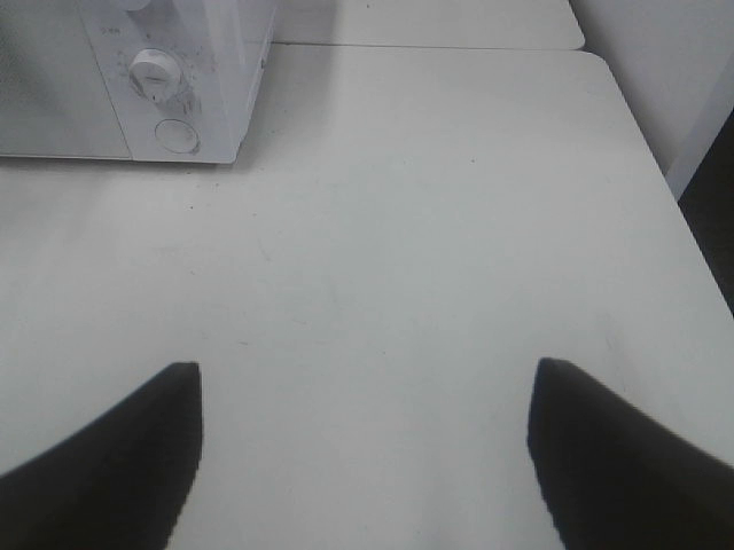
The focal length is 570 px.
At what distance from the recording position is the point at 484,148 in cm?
56.4

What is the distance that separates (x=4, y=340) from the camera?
40.9 cm

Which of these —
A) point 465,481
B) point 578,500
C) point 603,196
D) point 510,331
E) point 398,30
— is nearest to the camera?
point 578,500

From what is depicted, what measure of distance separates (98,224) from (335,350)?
0.24 meters

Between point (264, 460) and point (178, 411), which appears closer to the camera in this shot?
point (178, 411)

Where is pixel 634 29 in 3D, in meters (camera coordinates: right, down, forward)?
(0.301, -0.251, 0.648)

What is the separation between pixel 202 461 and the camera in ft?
1.16

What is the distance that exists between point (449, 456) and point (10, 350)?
0.31 metres

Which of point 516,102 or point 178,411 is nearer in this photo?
point 178,411

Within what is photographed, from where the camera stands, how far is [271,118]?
23.35 inches

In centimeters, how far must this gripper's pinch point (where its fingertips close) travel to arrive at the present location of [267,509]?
24.9

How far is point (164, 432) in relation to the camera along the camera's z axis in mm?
98

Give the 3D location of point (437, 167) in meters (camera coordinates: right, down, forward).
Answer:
(0.067, -0.081, 0.542)

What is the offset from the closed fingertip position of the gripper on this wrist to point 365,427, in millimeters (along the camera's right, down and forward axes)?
(-1, 81, 245)

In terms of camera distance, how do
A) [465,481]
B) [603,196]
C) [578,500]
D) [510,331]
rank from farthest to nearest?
[603,196], [510,331], [465,481], [578,500]

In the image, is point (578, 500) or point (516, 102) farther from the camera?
point (516, 102)

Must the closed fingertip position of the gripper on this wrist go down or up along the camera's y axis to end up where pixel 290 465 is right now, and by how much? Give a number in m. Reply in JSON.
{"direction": "down", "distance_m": 0.098}

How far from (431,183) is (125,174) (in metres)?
0.28

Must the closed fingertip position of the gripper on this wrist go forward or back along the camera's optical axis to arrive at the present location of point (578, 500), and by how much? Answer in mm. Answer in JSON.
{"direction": "back", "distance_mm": 21}

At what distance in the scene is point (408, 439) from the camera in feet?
1.18

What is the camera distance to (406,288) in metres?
0.44

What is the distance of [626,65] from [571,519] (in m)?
0.67

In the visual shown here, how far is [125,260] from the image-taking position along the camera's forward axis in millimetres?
460

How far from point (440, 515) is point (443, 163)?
32.3cm

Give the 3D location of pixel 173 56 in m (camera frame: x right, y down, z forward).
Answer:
(-0.147, -0.150, 0.441)

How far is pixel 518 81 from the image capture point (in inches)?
25.45

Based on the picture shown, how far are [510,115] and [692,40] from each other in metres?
0.17
